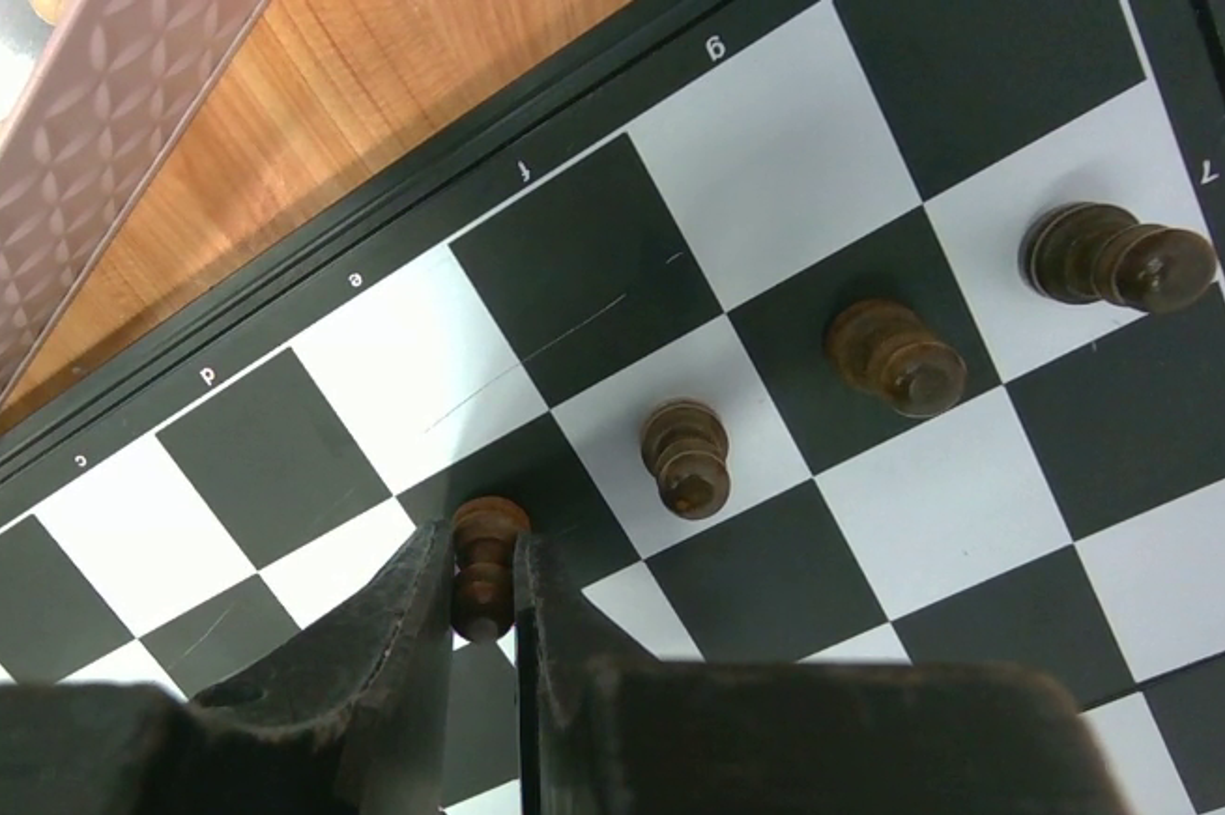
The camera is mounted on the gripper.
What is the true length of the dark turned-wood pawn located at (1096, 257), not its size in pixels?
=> 27 mm.
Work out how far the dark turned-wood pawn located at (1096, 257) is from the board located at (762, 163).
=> 50 mm.
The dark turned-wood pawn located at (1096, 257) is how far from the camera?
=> 115 mm.
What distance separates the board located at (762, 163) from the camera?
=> 131 mm.
